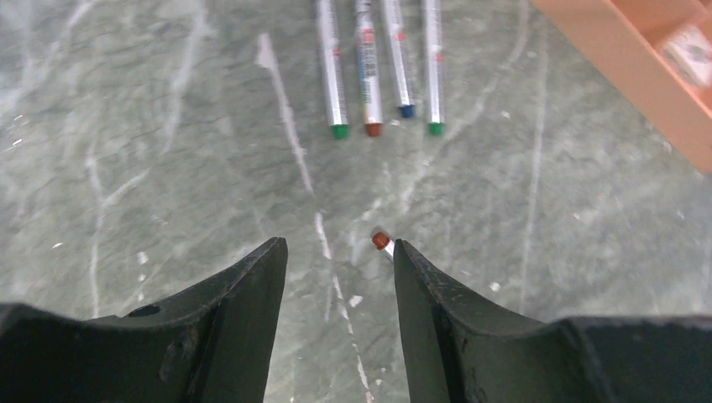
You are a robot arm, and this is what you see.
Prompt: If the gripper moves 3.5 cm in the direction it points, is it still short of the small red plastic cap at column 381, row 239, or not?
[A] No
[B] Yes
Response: B

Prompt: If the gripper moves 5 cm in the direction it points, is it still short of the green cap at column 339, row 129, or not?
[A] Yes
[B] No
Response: A

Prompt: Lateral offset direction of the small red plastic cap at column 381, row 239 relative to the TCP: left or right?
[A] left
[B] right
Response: B

